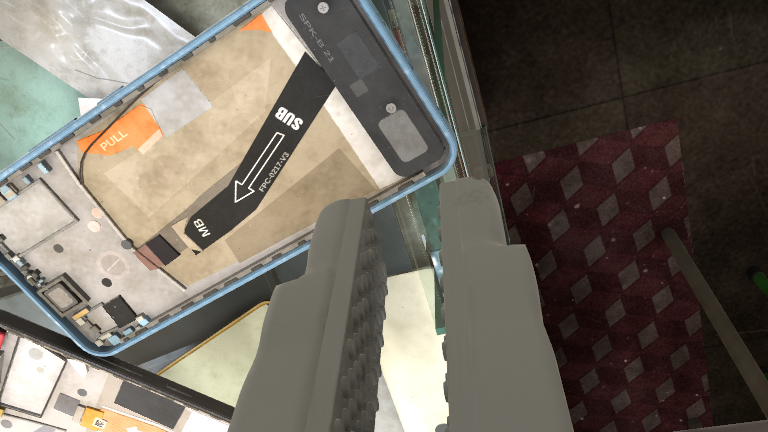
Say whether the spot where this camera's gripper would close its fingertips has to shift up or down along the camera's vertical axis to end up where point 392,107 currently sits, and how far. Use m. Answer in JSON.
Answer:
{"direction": "up", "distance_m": 0.034}

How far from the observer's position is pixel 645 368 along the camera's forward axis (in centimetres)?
144.3

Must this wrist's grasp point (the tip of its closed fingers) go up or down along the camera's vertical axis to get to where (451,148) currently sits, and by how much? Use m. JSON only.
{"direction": "up", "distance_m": 0.023}

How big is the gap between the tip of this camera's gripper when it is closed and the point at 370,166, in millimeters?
72

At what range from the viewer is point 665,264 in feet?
4.360

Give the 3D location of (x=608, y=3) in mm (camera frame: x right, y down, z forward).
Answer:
(345, -327, 1117)

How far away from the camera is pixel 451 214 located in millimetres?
133

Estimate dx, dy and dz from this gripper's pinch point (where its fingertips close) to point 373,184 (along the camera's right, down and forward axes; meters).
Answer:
(-0.009, -0.013, 0.072)

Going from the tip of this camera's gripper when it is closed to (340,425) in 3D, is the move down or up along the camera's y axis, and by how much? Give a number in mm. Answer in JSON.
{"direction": "down", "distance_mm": 24}

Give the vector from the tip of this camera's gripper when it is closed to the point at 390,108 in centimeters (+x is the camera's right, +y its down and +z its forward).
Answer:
(-0.4, -3.4, 5.4)

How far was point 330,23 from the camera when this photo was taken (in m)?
0.198

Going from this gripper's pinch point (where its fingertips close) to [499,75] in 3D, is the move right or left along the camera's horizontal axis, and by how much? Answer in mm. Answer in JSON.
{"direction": "right", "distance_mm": 181}

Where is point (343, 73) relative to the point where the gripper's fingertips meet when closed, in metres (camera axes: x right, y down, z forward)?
(-0.017, -0.043, 0.052)

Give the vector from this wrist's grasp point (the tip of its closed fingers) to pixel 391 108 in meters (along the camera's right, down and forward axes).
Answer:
(-0.004, -0.034, 0.055)

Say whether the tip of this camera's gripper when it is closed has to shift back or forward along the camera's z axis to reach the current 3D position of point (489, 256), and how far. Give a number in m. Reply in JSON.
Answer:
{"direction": "back", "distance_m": 0.036}

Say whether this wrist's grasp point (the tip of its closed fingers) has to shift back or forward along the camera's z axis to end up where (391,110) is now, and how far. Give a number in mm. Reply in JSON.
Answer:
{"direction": "forward", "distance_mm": 55}

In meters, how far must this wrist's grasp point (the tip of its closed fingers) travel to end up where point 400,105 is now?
0.066
